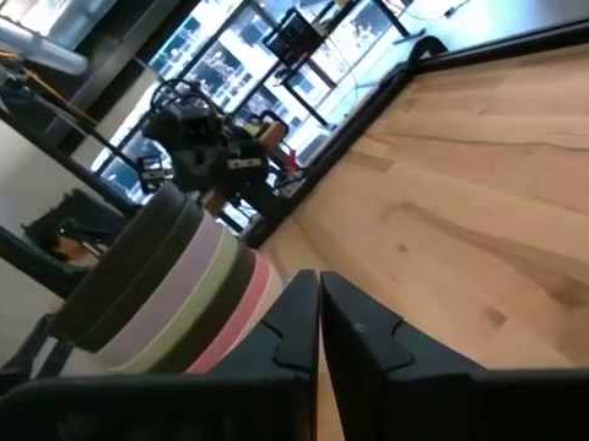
Query: Camera-to-pixel (371, 26) range (feet)? Tell me briefly.
Result: It's 13.8 feet away.
Query: Determine whether pixel (470, 76) or pixel (233, 25) is closer to the camera. Tell me briefly.
Result: The nearer one is pixel (470, 76).
Query: Check whether the distance from the camera to pixel (194, 69) exceeds 19 feet.
Result: no
Query: How far does pixel (361, 23) lie from the point of view of this shot (feet)? Tell me briefly.
Result: Depth: 13.8 feet.
Query: Please report the distance between the lens and pixel (41, 72). I need it in feet. Tell me briefly.
Result: 14.3 feet, roughly.
Query: the depth at pixel (201, 33) (feet)? Tell me briefly.
Result: 14.4 feet.
